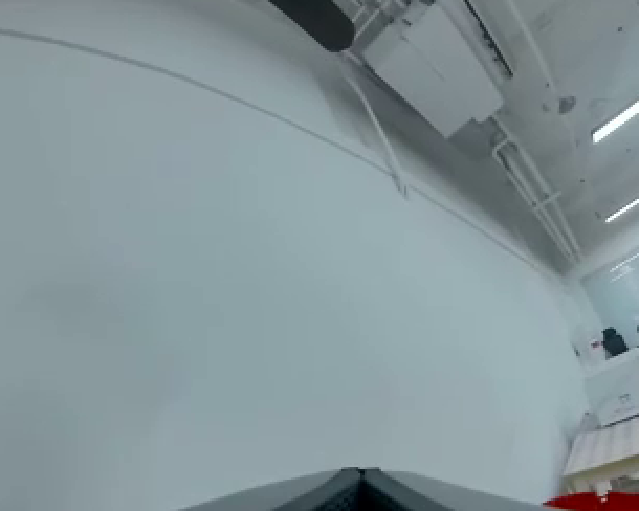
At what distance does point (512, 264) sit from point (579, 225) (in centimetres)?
399.7

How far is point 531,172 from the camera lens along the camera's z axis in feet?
8.32

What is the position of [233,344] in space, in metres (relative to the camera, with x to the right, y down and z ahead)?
(-0.134, 0.133, 0.467)

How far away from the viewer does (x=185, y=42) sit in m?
0.95

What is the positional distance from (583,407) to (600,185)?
413.0 cm

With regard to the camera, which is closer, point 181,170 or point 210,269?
point 210,269

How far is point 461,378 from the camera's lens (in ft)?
2.63

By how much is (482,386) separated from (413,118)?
84.61 inches

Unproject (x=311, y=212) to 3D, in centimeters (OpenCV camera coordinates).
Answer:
(-2.2, -11.0, 82.1)

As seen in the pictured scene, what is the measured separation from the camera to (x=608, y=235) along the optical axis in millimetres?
4441

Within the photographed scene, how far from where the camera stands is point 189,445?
1.103 ft

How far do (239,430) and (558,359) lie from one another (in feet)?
7.17

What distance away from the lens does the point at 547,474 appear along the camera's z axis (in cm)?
79.3

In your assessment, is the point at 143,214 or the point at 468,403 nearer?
the point at 143,214

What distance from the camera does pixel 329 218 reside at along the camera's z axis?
859 millimetres

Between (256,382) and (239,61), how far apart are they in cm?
113.5

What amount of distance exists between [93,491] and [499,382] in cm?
114.2

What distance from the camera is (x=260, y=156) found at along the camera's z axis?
2.721 ft

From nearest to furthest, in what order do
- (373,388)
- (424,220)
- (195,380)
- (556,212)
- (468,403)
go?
1. (195,380)
2. (373,388)
3. (468,403)
4. (424,220)
5. (556,212)

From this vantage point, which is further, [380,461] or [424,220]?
[424,220]

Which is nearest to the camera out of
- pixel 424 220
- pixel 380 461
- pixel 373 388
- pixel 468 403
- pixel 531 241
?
pixel 380 461

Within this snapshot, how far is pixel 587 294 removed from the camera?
4.57 meters

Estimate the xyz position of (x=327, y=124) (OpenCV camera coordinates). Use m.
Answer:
(0.027, -0.522, 1.249)
